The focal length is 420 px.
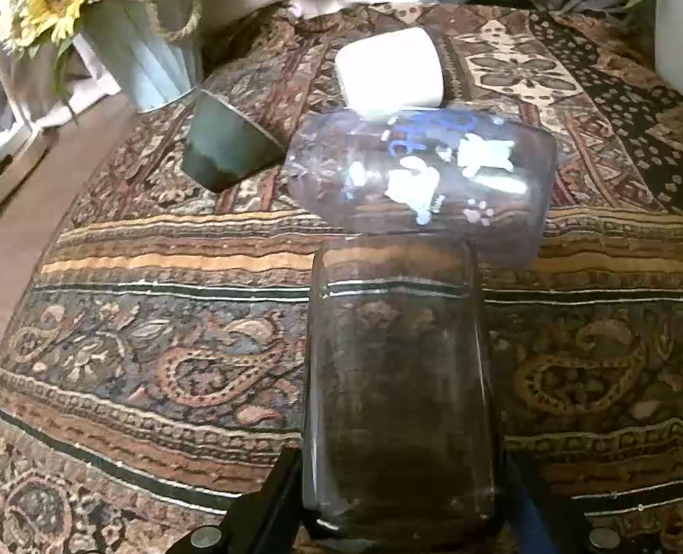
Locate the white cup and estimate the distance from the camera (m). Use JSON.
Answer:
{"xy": [389, 69], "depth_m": 0.269}

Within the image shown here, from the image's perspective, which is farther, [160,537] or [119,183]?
[119,183]

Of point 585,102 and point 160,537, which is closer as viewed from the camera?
point 160,537

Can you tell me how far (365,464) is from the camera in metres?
0.098

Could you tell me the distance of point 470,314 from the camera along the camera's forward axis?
0.372ft

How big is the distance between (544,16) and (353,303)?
0.530m

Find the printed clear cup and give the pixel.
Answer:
(420, 175)

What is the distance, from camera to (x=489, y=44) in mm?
405

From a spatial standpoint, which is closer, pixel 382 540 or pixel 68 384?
pixel 382 540

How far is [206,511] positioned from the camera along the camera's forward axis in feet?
0.486

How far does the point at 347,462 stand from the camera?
0.325 ft

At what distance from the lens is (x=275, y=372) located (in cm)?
18.4

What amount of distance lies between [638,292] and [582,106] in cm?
20.5

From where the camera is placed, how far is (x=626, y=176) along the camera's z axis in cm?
23.1

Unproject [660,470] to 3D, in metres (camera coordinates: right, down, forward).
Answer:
(0.127, 0.073, 0.118)

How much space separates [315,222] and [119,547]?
0.199 m

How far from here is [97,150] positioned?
1.385ft

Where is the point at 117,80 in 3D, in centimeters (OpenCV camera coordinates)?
(-27.1, -24.4, 41.1)

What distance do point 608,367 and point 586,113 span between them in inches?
9.14
